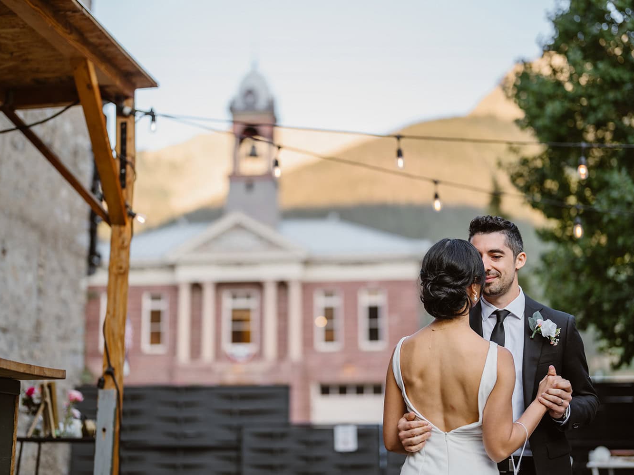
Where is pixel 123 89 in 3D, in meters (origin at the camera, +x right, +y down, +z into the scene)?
(-1.55, -1.19, 5.99)

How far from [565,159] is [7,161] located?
868cm

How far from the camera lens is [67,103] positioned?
20.7 ft

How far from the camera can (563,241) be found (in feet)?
42.2

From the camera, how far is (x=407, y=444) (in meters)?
2.68

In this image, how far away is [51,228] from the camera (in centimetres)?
1030

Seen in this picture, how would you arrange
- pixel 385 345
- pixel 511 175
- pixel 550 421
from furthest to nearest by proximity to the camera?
pixel 385 345, pixel 511 175, pixel 550 421

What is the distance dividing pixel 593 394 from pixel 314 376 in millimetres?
23871

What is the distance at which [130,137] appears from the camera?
6.24 m

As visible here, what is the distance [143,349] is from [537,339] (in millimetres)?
25752

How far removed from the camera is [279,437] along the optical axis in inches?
456

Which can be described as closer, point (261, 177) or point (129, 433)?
point (129, 433)

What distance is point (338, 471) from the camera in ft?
37.4

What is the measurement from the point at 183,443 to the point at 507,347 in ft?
30.9

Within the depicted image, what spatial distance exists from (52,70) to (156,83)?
81 cm

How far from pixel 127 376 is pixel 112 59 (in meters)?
23.3

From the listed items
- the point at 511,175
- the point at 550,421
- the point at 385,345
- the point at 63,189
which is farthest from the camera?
the point at 385,345

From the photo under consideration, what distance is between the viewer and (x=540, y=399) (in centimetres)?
275

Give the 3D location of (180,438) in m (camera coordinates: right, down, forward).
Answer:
(-2.15, 3.17, 11.74)

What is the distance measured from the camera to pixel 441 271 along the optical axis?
2709 millimetres

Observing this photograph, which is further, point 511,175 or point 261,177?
point 261,177

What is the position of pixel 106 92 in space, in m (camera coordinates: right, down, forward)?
(-1.72, -1.18, 6.10)

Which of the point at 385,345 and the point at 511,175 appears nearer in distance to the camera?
the point at 511,175
